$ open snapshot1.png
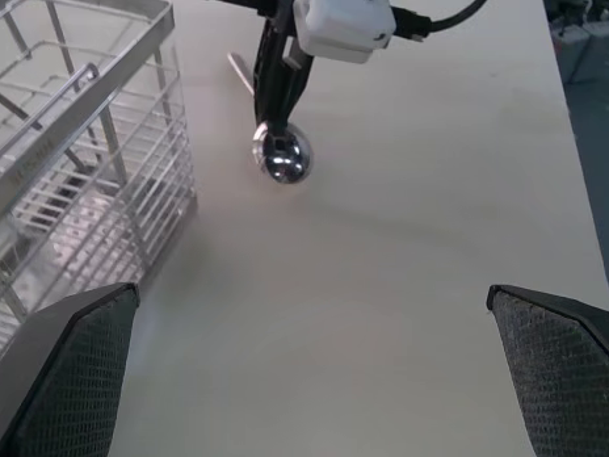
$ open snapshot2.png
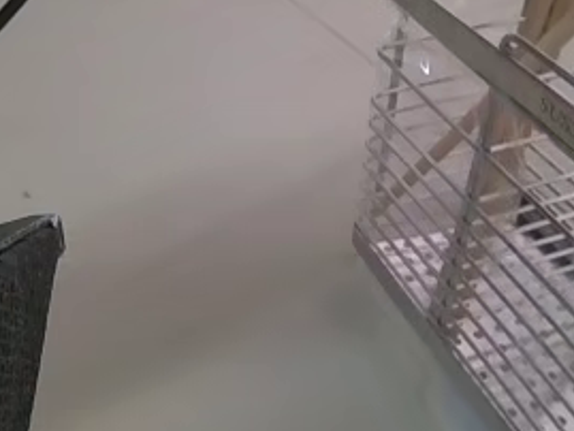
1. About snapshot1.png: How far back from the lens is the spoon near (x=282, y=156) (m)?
0.349
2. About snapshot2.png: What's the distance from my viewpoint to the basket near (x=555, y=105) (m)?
0.229
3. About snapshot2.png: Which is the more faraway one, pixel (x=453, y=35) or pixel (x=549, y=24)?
pixel (x=549, y=24)
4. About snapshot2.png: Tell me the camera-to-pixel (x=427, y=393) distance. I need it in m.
0.317
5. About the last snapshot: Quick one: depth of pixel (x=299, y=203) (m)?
0.391
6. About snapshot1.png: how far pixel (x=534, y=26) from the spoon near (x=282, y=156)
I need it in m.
0.330
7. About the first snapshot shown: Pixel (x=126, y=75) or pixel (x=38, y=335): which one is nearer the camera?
pixel (x=38, y=335)
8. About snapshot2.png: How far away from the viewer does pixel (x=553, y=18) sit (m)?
0.304
